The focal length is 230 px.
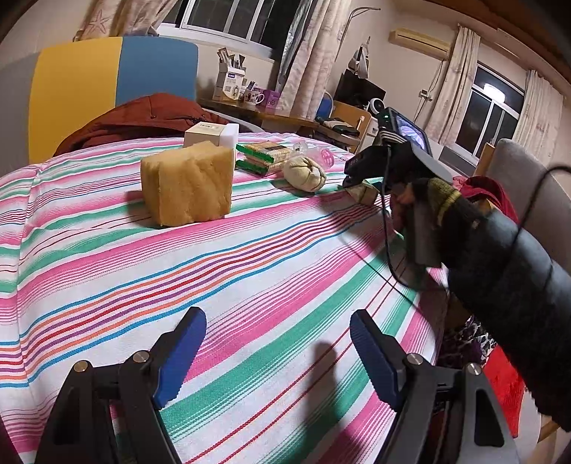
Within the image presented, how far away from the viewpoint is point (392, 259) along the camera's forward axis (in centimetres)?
23.5

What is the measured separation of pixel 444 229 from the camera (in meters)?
0.186

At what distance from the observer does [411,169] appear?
22.0cm

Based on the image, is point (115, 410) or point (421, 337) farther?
point (421, 337)

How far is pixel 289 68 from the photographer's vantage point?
1.368 m

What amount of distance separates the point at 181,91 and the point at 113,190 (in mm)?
873

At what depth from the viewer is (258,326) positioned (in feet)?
0.408

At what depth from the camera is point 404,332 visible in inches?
5.93

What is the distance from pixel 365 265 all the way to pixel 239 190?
166 millimetres

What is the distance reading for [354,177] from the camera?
323 mm

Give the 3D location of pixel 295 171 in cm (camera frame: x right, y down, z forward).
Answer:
(1.4, -8.0, 29.7)

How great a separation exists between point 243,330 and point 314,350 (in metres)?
0.044

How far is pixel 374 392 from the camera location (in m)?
0.103

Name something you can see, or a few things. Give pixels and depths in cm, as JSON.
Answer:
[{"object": "pink-capped bottle", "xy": [326, 156], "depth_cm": 33.3}, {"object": "yellow sponge block", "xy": [190, 184], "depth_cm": 16.6}, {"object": "white box", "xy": [204, 133], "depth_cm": 27.4}, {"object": "red-brown jacket", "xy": [141, 118], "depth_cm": 35.9}]

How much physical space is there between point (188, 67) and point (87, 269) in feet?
3.442

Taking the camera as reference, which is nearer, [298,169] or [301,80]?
[298,169]

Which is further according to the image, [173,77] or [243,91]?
[243,91]

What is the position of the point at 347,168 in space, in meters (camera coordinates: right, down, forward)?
(0.088, -0.091, 0.312)
